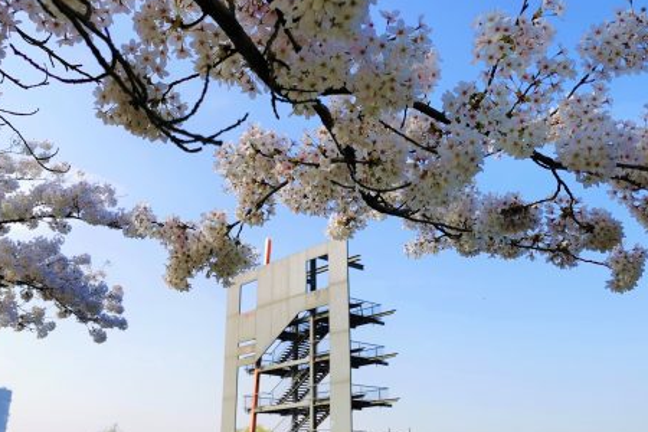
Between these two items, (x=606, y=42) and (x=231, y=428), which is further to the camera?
(x=231, y=428)

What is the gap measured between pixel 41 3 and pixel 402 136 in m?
1.53

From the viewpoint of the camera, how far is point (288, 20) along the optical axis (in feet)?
6.12

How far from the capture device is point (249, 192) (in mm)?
4472

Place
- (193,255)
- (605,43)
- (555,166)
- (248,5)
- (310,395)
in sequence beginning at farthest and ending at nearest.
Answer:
(310,395) > (193,255) > (605,43) > (555,166) > (248,5)

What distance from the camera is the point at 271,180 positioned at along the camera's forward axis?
4.44 m

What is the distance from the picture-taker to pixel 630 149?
11.2 feet

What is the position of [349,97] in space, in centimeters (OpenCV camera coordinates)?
(10, -47, 257)

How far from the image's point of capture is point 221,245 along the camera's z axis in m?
4.55

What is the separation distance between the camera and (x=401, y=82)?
2.29 metres

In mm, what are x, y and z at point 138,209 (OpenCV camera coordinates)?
(-1389, -49, 4800)

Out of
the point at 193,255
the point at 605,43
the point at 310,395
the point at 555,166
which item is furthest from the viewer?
the point at 310,395

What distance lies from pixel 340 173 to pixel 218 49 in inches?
48.2

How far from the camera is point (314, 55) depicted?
215 centimetres

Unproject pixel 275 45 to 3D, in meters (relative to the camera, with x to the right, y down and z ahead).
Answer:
(-0.17, -0.58, 2.20)

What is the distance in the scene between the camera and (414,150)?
325 centimetres

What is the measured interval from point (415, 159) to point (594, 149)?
2.65 ft

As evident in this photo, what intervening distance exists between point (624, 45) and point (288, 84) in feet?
8.54

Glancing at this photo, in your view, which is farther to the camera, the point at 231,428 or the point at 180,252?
the point at 231,428

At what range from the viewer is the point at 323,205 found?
427cm

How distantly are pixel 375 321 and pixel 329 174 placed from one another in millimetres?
17427

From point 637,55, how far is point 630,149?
85 cm
